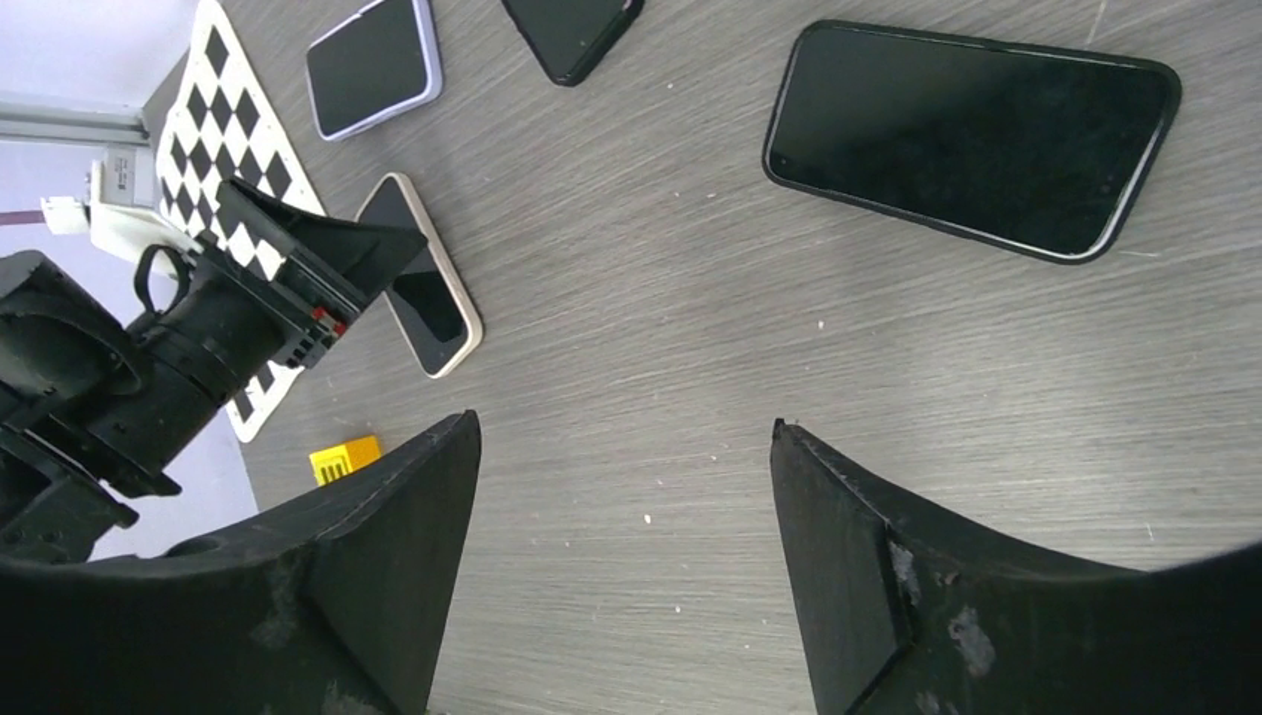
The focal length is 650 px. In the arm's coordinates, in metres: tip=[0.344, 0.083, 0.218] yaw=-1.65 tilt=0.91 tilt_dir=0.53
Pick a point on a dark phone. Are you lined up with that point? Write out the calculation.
Dark phone: pixel (969, 137)
Where the gripper would land if it went straight down: (879, 332)
Offset right in the image: about 0.035 m
Offset up in the image: about 0.087 m
Image right, in the arm's axes = (cos(yaw), sin(yaw)) = (cos(-1.65), sin(-1.65)) = (-0.079, -0.997)
Image up, in the arm's axes = (-sin(yaw), cos(yaw)) = (0.997, -0.079)
Move = offset right * image right + offset up * image up = 0.035 * (-0.079, -0.997) + 0.087 * (0.997, -0.079) = (0.084, -0.042) m
Target = tip + move = (0.344, 0.083) + (0.084, -0.042) = (0.428, 0.041) m
Length of the move = sqrt(0.084^2 + (-0.042)^2) = 0.094 m
Lined up (within 0.02 m)? 0.094 >= 0.02, so no
